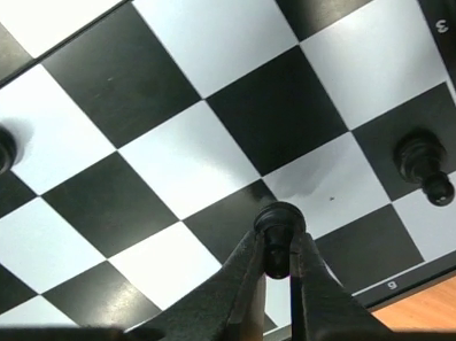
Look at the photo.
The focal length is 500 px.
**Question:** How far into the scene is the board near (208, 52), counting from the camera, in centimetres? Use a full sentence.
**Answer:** Along the camera's viewing axis, the board near (208, 52) is 13.5 centimetres out.

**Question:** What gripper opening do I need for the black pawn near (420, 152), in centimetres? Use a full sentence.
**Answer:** The physical width of the black pawn near (420, 152) comes out to 1.3 centimetres.

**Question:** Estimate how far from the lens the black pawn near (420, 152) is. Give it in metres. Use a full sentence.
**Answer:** The black pawn near (420, 152) appears at a camera distance of 0.150 metres.

